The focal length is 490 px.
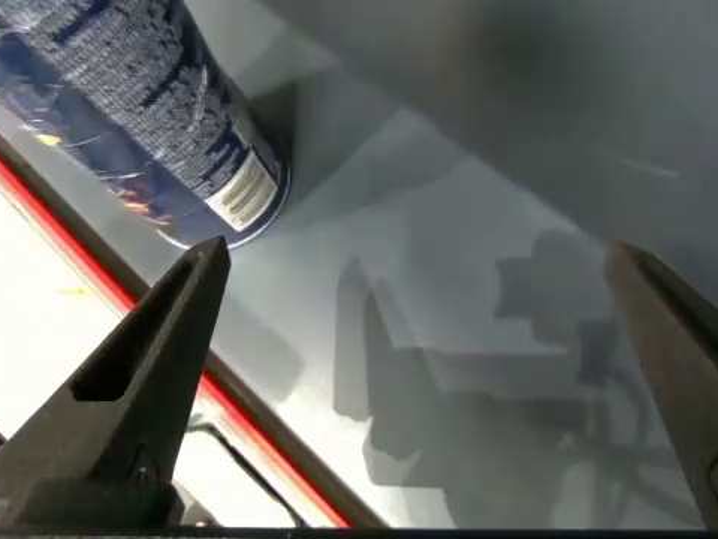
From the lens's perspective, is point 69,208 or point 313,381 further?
point 69,208

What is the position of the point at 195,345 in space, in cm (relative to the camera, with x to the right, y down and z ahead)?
(-3.4, 1.6, 10.3)

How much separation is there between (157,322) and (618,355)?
0.175 metres

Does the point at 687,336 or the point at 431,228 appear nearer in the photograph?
the point at 687,336

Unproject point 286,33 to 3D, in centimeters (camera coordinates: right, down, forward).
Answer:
(-3.9, -12.8, 26.5)

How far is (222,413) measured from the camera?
21.2 cm

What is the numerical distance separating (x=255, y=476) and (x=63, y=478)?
0.153 metres

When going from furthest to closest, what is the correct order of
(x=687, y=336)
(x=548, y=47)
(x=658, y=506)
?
(x=548, y=47), (x=658, y=506), (x=687, y=336)

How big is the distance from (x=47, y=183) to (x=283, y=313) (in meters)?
0.144

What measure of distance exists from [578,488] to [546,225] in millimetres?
108

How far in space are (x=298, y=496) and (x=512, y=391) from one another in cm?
9.6

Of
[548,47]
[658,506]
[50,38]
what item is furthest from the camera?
[548,47]

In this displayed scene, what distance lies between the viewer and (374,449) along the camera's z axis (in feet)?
0.645

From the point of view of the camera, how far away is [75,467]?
66 mm

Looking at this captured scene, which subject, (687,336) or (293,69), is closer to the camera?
(687,336)

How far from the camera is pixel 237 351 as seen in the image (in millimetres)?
220

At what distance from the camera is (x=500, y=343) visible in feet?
0.659

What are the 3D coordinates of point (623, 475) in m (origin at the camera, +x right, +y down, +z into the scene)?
(0.100, 0.078, 0.179)

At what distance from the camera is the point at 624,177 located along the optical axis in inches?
8.41

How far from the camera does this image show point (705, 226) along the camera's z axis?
202mm

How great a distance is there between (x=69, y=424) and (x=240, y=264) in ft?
0.530

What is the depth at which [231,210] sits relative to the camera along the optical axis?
0.206m

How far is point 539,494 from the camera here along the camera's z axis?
0.597 feet
